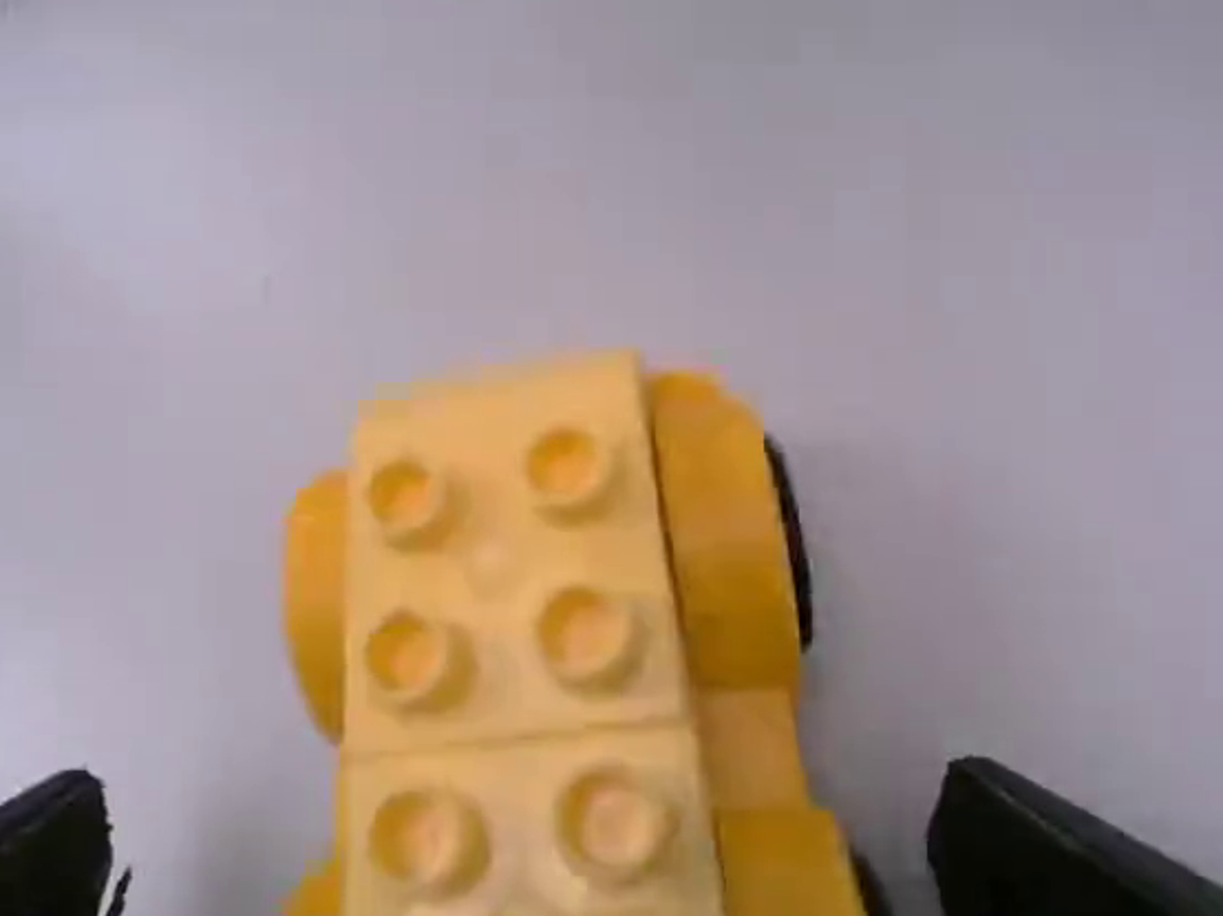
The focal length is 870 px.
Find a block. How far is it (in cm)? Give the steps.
Position in the image: (508, 588)
Opposite edges: (345, 571), (661, 533)
Apparent span = sqrt((661 - 345)**2 + (571 - 533)**2) = 318 px
Actual span ~ 3.2 cm
Depth = focal length * actual span / apparent span = 870 * 3.2 / 318 = 8.8 cm
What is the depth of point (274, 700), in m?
0.128
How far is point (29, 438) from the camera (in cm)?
16.3
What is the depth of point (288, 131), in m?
0.183
